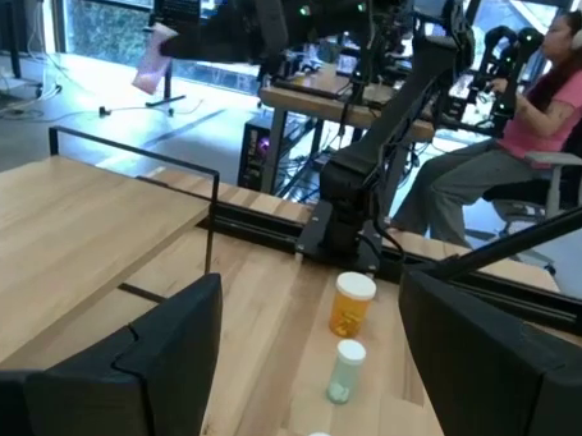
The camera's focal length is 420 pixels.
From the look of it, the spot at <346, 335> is 49.4 centimetres from the camera.
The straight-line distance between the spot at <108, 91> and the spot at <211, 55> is 450.0 centimetres.
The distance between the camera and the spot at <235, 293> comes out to 53.0 centimetres.
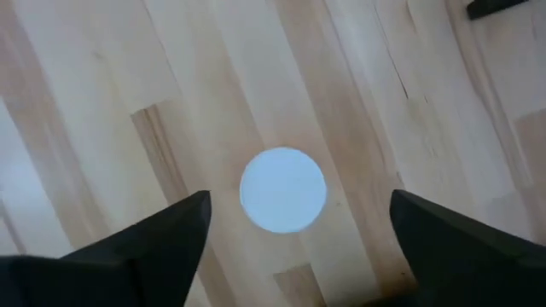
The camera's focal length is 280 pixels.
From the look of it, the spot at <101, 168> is 21.4 centimetres from the camera.
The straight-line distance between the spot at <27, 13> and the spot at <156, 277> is 25.3 centimetres.
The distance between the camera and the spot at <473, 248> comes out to 6.6 centimetres.
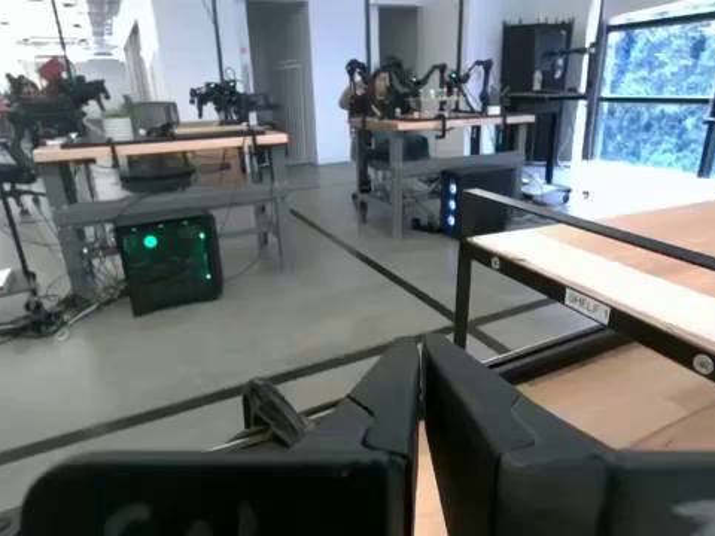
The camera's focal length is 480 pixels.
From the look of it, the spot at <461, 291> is 33.5 centimetres from the camera.
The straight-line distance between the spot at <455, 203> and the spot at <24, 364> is 264.7 centimetres.
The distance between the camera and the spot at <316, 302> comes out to 259.5 centimetres.
